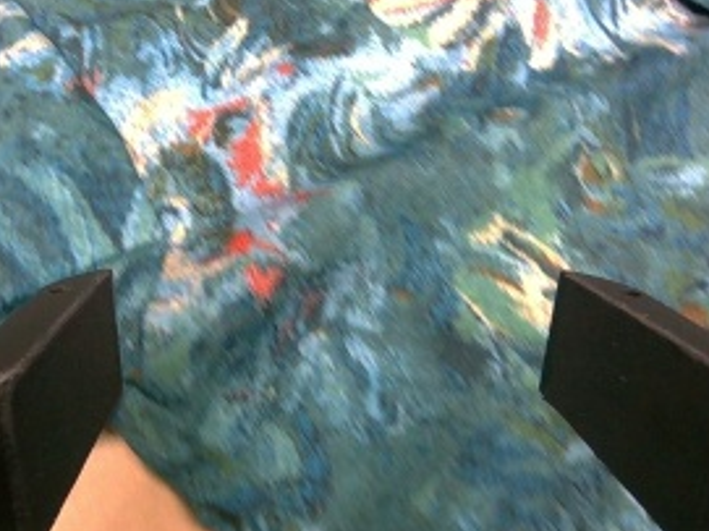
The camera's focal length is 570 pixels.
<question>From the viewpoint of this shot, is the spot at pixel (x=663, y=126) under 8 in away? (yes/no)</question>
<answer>yes</answer>
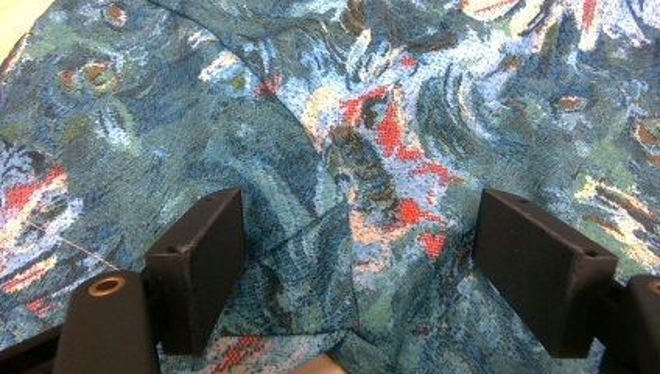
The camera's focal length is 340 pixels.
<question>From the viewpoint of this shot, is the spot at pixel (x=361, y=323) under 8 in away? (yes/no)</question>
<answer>yes</answer>
